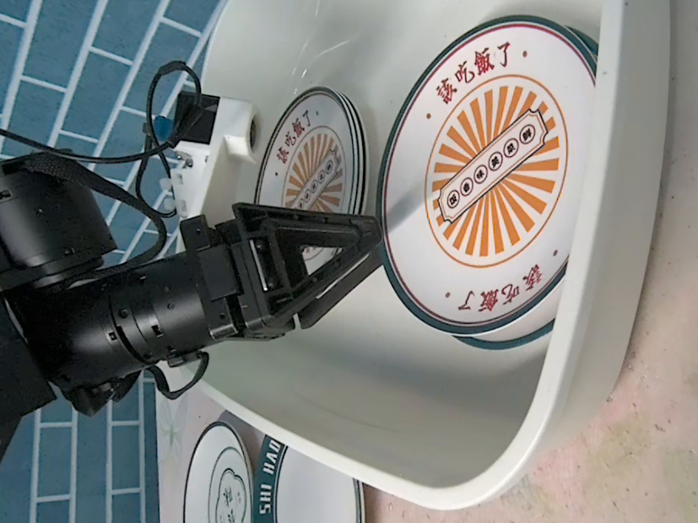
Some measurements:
Measured from the camera, the farther of pixel (193, 188) and pixel (251, 209) is pixel (193, 188).
Measured in 3D, the distance from pixel (604, 393) to pixel (193, 188) is 28.2 cm.
The scene depth at pixel (409, 381) is 41.0 cm.
The Euclidean distance from pixel (317, 428) to pixel (251, 209) measures 12.9 cm.
By my estimate, pixel (604, 393) is 24.6 cm from the camera.
